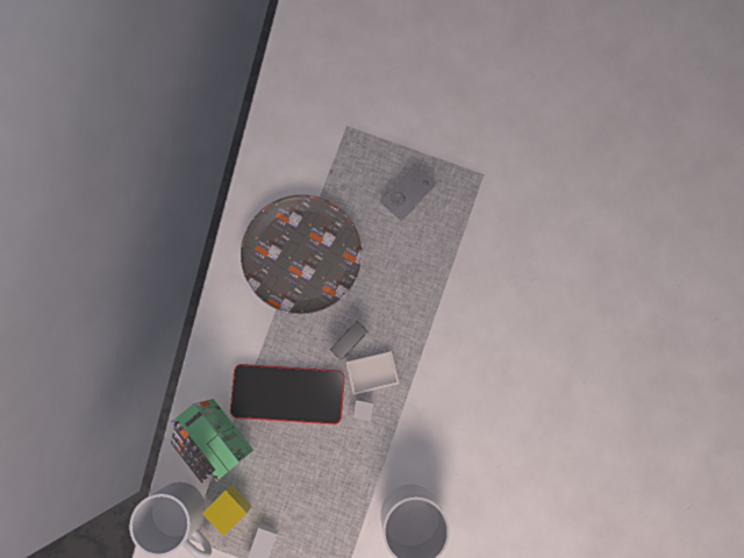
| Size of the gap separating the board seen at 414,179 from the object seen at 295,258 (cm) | 5.2 |
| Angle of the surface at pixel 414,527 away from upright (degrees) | 90 |
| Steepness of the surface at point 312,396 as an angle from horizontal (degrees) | 0 |
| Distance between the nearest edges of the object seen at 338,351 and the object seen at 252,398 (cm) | 1.4 |
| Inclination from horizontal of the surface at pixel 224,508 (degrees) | 0 |
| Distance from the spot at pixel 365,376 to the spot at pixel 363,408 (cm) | 4.9 |
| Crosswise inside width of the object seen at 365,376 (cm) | 4.1 |
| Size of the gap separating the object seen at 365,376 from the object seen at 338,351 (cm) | 0.6 |
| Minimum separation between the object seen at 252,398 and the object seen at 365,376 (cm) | 0.6 |
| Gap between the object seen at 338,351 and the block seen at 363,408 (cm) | 5.9 |
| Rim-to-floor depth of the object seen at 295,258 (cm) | 0.9 |
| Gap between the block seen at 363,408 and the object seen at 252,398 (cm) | 1.5 |
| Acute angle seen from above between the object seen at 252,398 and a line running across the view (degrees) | 4 |
